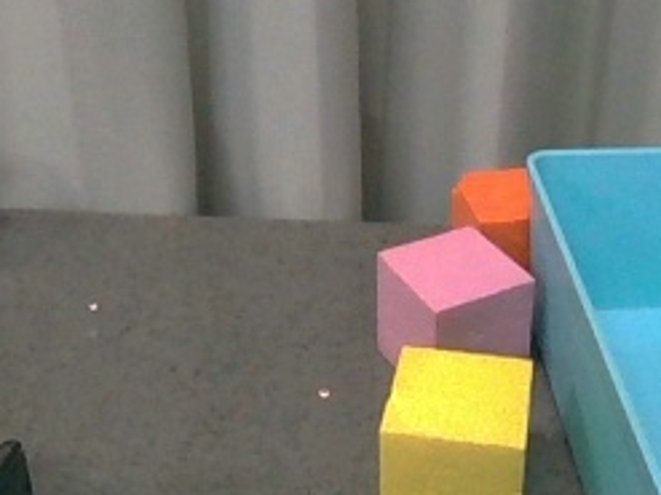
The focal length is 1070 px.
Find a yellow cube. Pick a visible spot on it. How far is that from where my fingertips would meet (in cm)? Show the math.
Where the fingertips would meet: pixel (443, 472), depth ~ 10.0 cm
Yellow cube: pixel (456, 418), depth ~ 44.0 cm
Forward = object depth - fingertip depth = 44.0 - 10.0 = 34.0 cm
Right of the fingertips ~ 3.2 cm
Down from the fingertips ~ 5.4 cm
Straight-line distance = sqrt(forward**2 + right**2 + down**2) = sqrt(34.0**2 + 3.2**2 + 5.4**2) = 34.6 cm
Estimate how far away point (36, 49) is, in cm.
67.2
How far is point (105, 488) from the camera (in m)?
0.496
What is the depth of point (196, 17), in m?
0.677
